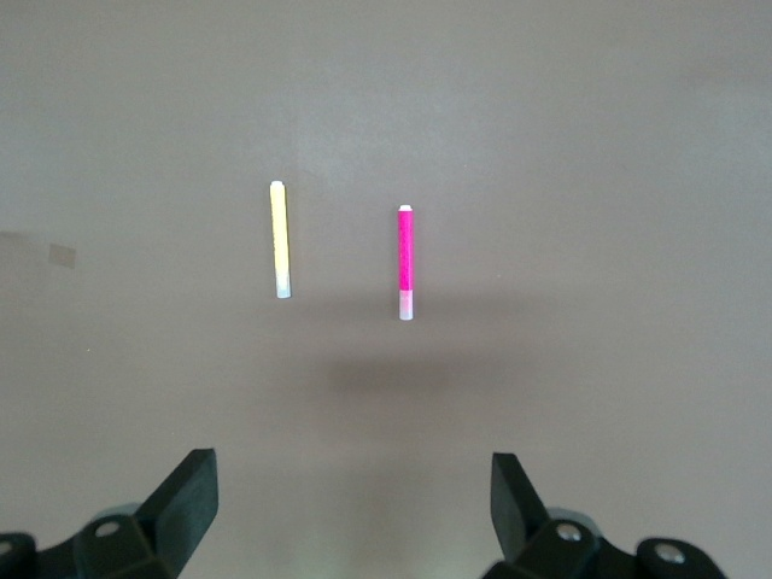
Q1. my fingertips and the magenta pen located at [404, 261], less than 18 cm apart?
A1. no

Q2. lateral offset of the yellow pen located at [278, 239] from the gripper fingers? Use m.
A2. 0.112 m to the left.

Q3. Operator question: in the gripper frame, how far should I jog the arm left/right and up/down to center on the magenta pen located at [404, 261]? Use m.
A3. The gripper should go 0.033 m to the right and 0.050 m up.

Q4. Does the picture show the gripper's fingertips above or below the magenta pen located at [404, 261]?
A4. In the picture, the gripper's fingertips are below the magenta pen located at [404, 261].

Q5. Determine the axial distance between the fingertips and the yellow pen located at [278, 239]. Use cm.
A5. That'd be 38.2 cm.

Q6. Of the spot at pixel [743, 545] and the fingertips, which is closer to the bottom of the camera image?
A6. The spot at pixel [743, 545] is nearer the bottom of the camera image than the fingertips.

